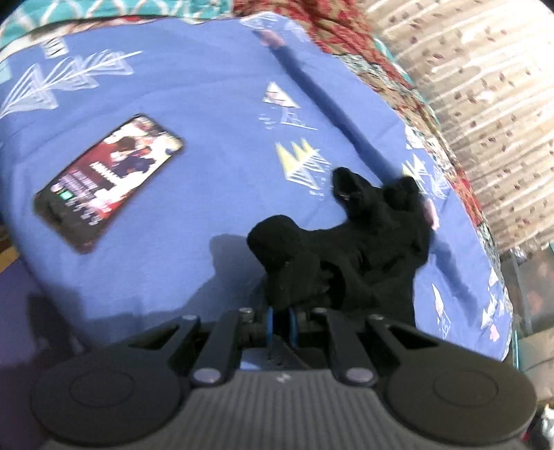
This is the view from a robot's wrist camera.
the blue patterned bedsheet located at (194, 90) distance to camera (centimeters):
29.2
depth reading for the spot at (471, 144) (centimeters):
101.4
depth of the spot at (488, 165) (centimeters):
101.7
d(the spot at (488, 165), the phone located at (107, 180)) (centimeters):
154.0
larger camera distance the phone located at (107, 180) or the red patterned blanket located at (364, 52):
red patterned blanket
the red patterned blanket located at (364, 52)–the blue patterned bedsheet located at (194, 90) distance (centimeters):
61.0
